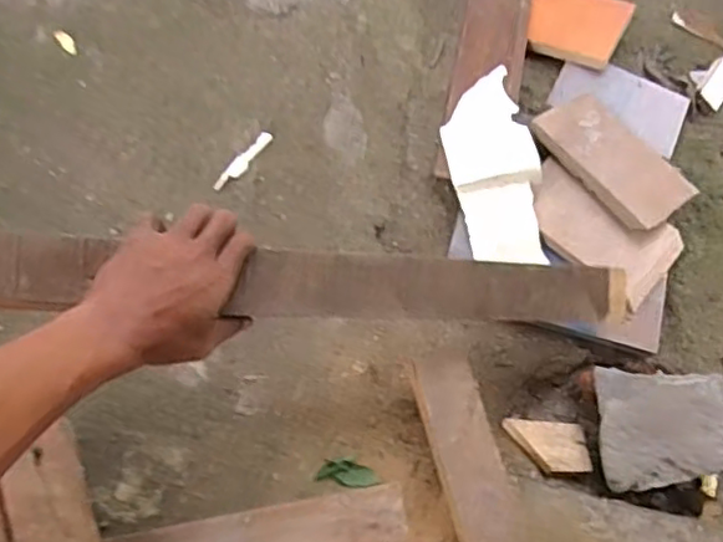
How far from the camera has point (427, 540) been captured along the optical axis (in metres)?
0.72

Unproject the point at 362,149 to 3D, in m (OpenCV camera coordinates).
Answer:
(0.002, -0.151, 0.918)

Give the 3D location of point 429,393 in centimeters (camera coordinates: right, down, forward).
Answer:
(6.6, 11.8, 70.9)

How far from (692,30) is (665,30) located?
3.8cm

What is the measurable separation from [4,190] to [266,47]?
370 millimetres

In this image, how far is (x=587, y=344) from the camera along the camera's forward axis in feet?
2.70

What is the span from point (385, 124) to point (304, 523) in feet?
1.62

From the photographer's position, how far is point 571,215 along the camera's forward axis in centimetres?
84.3

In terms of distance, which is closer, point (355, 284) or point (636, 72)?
point (355, 284)

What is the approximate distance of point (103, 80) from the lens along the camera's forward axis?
0.96 m

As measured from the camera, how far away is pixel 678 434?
28.10 inches

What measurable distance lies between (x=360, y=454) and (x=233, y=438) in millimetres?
132

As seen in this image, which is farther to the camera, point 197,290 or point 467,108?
point 467,108

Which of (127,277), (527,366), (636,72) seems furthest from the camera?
(636,72)

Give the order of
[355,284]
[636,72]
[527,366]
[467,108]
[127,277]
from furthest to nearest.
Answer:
1. [636,72]
2. [467,108]
3. [527,366]
4. [355,284]
5. [127,277]

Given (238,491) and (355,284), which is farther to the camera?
(238,491)

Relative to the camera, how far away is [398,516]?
686 mm

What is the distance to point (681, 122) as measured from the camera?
93.5 cm

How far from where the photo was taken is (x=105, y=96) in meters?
0.95

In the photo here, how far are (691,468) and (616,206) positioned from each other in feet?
0.96

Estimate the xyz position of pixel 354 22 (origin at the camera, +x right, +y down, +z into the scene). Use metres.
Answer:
(-0.010, -0.339, 1.011)

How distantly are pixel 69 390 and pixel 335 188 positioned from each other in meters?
0.51

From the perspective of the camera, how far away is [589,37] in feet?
3.17
